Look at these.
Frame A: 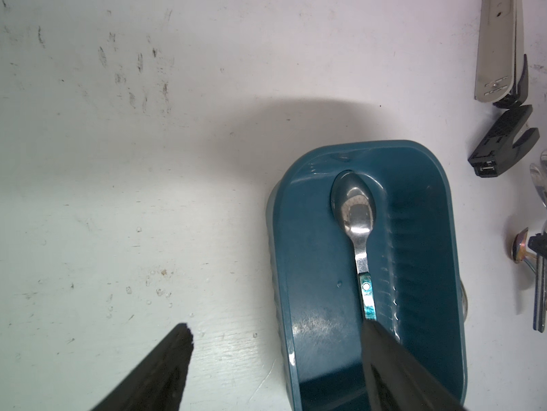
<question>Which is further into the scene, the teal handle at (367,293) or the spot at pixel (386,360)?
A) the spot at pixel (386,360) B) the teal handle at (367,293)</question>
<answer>B</answer>
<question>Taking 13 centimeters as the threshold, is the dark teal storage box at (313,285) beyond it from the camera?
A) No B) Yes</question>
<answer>B</answer>
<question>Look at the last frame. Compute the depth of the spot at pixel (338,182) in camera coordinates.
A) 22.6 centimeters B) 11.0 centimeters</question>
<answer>A</answer>
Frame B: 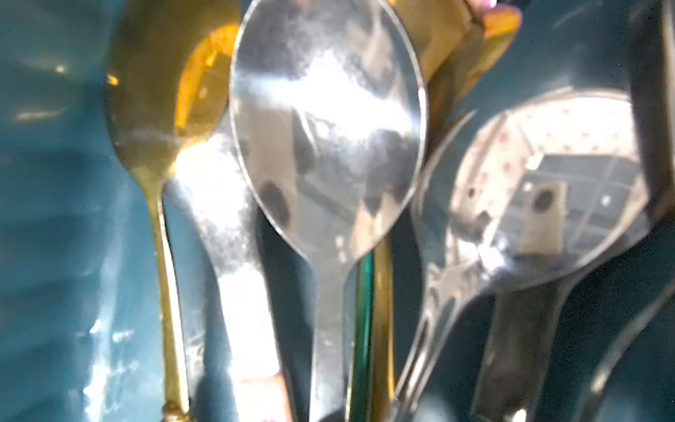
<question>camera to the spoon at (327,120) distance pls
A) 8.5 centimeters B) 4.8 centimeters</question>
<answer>A</answer>
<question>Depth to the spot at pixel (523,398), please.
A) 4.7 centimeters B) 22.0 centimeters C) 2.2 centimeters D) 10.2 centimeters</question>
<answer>D</answer>
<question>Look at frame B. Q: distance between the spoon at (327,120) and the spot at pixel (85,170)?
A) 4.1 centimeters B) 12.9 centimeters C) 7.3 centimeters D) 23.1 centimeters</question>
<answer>C</answer>
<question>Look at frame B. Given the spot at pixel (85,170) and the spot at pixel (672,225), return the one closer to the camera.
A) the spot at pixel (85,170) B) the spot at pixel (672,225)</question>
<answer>B</answer>
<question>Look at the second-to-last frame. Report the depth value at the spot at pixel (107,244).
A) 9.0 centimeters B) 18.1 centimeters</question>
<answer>B</answer>
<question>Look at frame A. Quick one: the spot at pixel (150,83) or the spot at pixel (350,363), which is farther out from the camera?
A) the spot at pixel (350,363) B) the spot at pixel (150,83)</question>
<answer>A</answer>
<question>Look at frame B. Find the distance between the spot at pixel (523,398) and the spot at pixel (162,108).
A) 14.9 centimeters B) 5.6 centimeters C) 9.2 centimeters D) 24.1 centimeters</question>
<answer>C</answer>
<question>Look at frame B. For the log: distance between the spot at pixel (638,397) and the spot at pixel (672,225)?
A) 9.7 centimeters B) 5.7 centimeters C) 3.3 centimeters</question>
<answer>C</answer>
